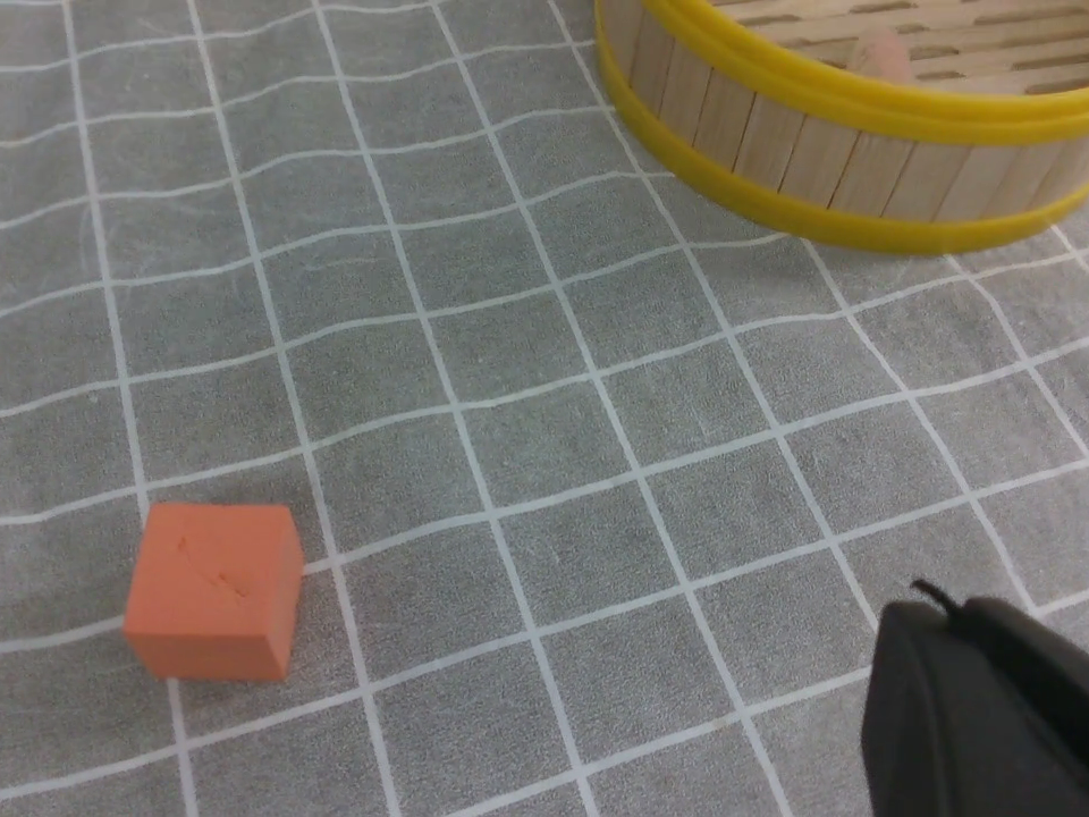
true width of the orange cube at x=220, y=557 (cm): 4.2
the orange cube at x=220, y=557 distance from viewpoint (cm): 25.8
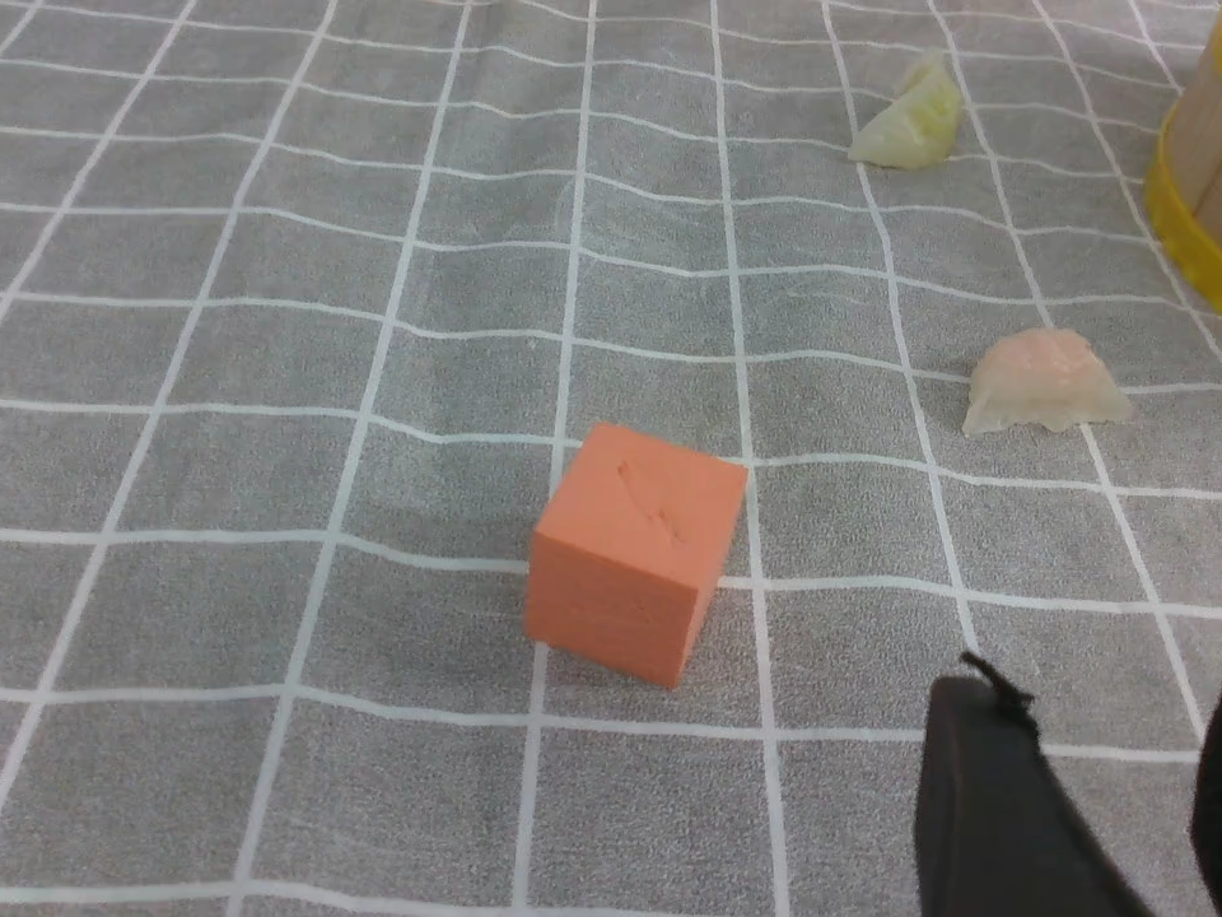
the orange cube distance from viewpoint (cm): 22.3
